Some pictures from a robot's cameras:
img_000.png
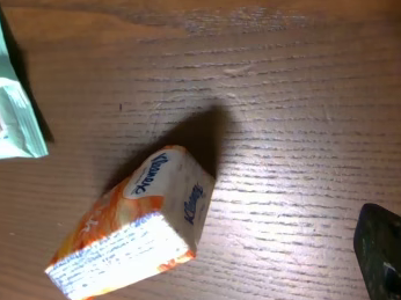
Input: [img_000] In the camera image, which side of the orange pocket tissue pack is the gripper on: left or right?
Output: right
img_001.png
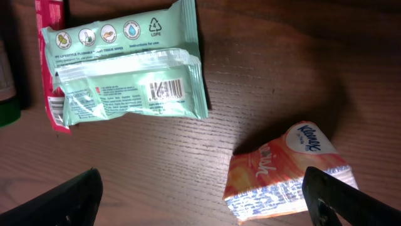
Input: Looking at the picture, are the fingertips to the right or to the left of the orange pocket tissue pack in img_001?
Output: left
